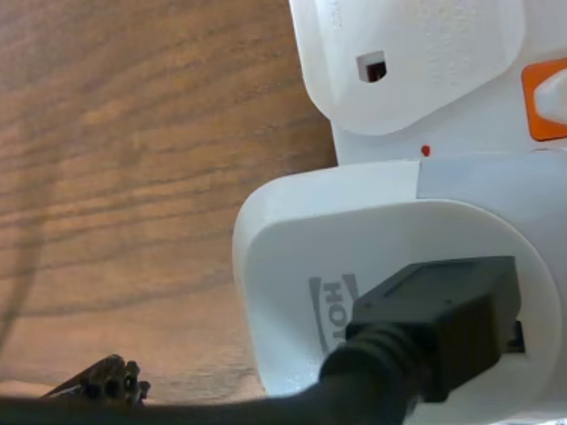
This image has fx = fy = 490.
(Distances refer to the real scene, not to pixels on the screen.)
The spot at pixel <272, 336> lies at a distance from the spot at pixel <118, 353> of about 4.6 inches.
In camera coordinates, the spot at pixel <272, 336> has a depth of 3.5 inches.
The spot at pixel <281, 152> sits 5.7 inches from the camera.
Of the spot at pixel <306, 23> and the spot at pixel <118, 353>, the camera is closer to the spot at pixel <306, 23>.
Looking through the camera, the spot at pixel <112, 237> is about 7.1 inches away.
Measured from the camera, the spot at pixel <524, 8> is 3.4 inches away.
